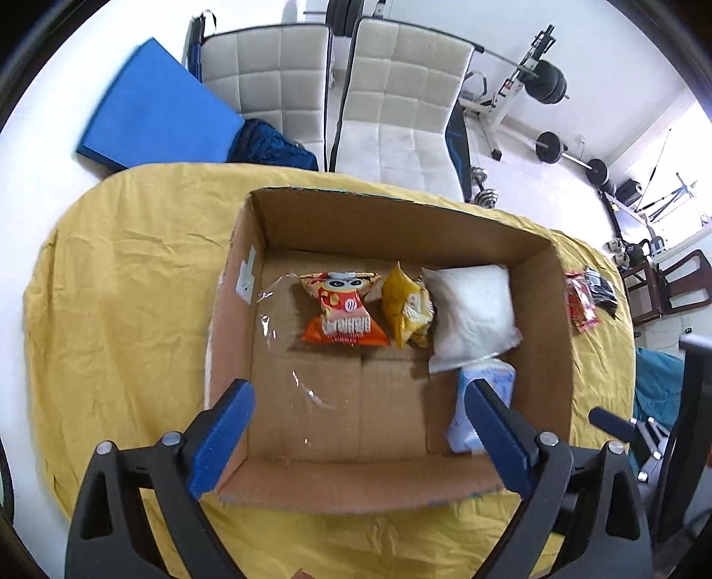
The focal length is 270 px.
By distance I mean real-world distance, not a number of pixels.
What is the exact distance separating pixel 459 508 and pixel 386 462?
13.1cm

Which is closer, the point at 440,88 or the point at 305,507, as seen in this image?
the point at 305,507

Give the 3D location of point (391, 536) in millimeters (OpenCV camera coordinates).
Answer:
(39, 282, 241)

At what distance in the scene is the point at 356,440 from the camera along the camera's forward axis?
0.268 m

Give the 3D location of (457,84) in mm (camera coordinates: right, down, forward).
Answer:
(333, -747, 659)

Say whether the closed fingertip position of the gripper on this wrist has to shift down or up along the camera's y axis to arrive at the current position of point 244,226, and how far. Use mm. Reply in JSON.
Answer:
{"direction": "up", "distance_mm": 101}

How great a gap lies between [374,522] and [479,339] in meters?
0.246

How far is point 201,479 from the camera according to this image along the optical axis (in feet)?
0.200

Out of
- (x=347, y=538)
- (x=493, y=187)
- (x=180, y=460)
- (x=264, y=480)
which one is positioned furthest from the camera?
(x=493, y=187)

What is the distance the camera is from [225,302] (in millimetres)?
195

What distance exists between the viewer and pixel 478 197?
1279 millimetres

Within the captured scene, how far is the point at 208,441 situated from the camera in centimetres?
7.0

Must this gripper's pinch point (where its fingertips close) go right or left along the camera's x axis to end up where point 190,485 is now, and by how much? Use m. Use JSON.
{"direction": "left", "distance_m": 0.048}

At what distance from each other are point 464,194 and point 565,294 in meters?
1.149

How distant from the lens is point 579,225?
1.520m

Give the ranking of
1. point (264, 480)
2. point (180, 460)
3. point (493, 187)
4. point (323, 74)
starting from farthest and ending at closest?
point (493, 187)
point (323, 74)
point (264, 480)
point (180, 460)

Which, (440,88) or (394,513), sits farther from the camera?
(440,88)

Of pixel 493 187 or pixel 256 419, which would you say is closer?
pixel 256 419

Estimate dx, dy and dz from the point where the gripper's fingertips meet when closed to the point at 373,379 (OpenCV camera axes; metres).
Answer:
(0.015, 0.048, 0.161)

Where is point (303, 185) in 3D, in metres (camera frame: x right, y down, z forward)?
(-0.075, -0.160, 0.340)

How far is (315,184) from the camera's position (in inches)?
13.52

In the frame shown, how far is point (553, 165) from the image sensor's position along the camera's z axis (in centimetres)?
169.6

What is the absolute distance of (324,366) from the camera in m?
0.284

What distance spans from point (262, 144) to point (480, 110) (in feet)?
5.946

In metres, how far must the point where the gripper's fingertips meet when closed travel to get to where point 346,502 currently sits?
0.123

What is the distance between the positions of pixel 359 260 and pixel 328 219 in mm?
78

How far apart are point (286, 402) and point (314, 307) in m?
0.108
